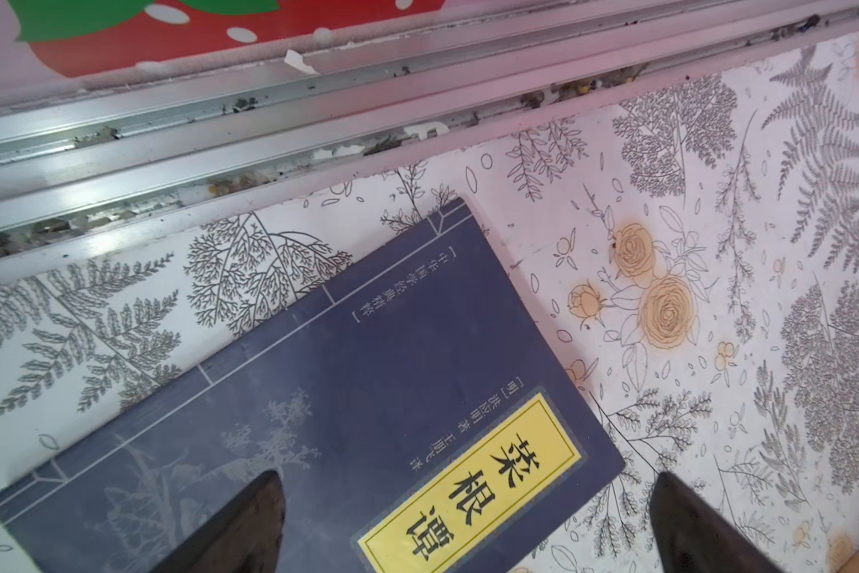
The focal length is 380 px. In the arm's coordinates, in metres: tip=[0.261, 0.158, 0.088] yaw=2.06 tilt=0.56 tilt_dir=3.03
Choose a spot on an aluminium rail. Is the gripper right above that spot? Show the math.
Aluminium rail: pixel (352, 90)
Where the gripper would land: (410, 405)
Gap right in the picture ≈ -0.019 m
Gap up in the picture ≈ 0.136 m
Picture right, in the arm's axes = (cos(yaw), sin(yaw)) = (cos(2.06), sin(2.06)) = (-0.470, 0.883)
Picture up, in the arm's axes = (-sin(yaw), cos(yaw)) = (-0.883, -0.470)
Move = gap right × picture right + gap up × picture up = -0.019 × (-0.470, 0.883) + 0.136 × (-0.883, -0.470) = (-0.111, -0.081) m
New position = tip + move = (0.261, 0.158) + (-0.111, -0.081) = (0.150, 0.077) m
Length of the move = √((-0.111)² + (-0.081)²) = 0.137 m
Lined up (within 0.02 m)? 0.137 ≥ 0.02, so no
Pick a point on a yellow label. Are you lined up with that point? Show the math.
Yellow label: pixel (469, 499)
Where the gripper would land: (410, 405)
Gap right in the picture ≈ 0.023 m
Gap up in the picture ≈ -0.037 m
Picture right, in the arm's axes = (cos(yaw), sin(yaw)) = (cos(2.06), sin(2.06)) = (-0.470, 0.883)
Picture up, in the arm's axes = (-sin(yaw), cos(yaw)) = (-0.883, -0.470)
Move = gap right × picture right + gap up × picture up = 0.023 × (-0.470, 0.883) + (-0.037) × (-0.883, -0.470) = (0.022, 0.038) m
New position = tip + move = (0.261, 0.158) + (0.022, 0.038) = (0.283, 0.196) m
Length of the move = √(0.022² + 0.038²) = 0.044 m
Lined up (within 0.02 m)? 0.044 ≥ 0.02, so no
